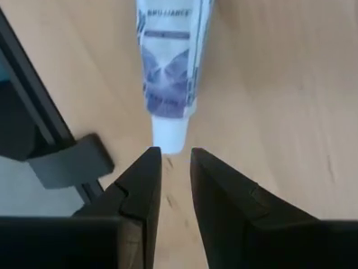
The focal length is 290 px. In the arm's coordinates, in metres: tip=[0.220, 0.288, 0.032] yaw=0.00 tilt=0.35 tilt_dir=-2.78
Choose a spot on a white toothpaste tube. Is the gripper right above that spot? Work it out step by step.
White toothpaste tube: pixel (172, 26)
Spot straight below the gripper: (202, 108)
Error right in the image ≈ -0.011 m
Error up in the image ≈ 0.042 m
Image right, in the arm's axes = (cos(yaw), sin(yaw)) = (cos(0.00), sin(0.00)) = (1.000, 0.000)
Image up, in the arm's axes = (-sin(yaw), cos(yaw)) = (0.000, 1.000)
Move = error right × image right + error up × image up = -0.011 × (1.000, 0.000) + 0.042 × (0.000, 1.000) = (-0.011, 0.042) m
Target = tip + move = (0.220, 0.288) + (-0.011, 0.042) = (0.209, 0.330) m
Length of the move = √((-0.011)² + 0.042²) = 0.043 m
Lined up (within 0.02 m)? 0.043 ≥ 0.02, so no
